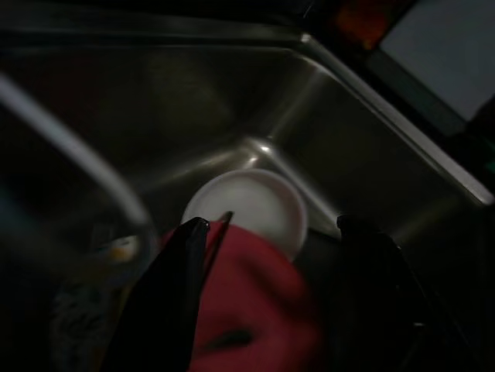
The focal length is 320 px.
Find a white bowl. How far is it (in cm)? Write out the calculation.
Location: (248, 208)
Edge pixels: (200, 188), (308, 225)
Apparent size = √((308 - 200)² + (225 - 188)²) = 114 px
Real size ≈ 14.3 cm
Distance from the camera = focal length × real size / apparent size = 320 × 14.3 / 114 = 40.1 cm
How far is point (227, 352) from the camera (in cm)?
28.1
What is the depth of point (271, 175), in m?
0.40
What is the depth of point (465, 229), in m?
0.41
